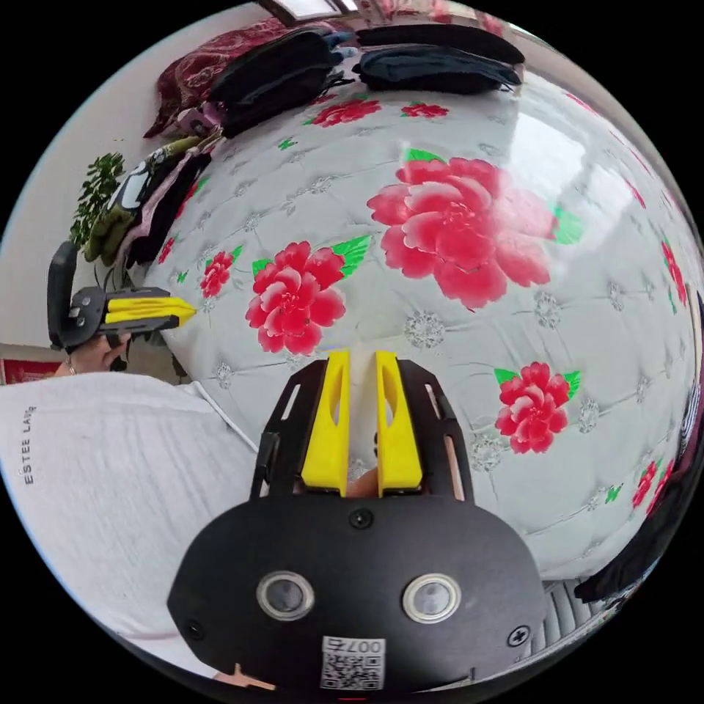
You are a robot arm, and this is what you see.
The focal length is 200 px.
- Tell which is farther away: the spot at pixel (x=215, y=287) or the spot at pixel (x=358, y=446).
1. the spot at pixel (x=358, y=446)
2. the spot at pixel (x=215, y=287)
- 2
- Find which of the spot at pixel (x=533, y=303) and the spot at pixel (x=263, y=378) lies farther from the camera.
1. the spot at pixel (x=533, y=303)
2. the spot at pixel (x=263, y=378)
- 2
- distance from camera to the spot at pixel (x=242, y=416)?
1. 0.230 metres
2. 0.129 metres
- 1
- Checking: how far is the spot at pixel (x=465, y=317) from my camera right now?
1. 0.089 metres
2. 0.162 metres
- 2
